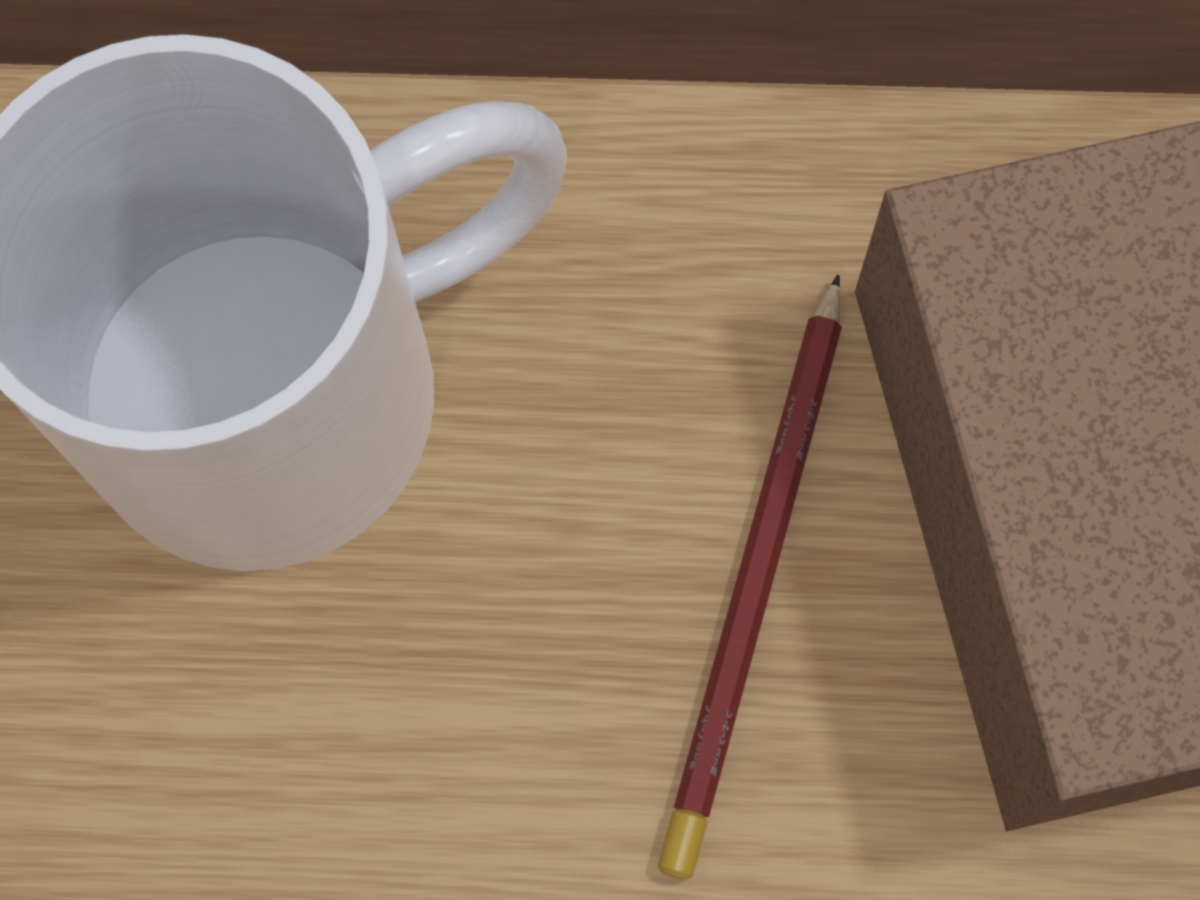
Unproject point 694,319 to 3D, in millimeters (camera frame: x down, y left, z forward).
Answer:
(-27, -20, 447)

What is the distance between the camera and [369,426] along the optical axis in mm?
388

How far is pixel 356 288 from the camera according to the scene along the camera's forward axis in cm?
44.5

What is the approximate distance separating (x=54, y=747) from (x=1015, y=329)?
205mm

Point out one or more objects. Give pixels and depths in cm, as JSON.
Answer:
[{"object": "pencil", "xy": [751, 590], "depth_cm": 42.4}]

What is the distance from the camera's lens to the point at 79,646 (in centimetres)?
42.9

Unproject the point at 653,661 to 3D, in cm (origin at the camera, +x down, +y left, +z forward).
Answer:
(4.2, -1.1, 42.7)

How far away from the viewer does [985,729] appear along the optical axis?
1.358 feet

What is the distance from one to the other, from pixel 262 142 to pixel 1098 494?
16.6 centimetres

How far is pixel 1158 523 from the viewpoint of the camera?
0.38m

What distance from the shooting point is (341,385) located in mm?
359

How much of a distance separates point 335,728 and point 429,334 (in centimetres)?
8.4

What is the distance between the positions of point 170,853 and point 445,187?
0.15 metres

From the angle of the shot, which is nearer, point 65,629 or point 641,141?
point 65,629

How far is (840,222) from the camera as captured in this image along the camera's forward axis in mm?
452

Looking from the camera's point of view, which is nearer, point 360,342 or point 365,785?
point 360,342

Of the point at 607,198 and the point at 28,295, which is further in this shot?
the point at 607,198

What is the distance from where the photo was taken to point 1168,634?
370mm
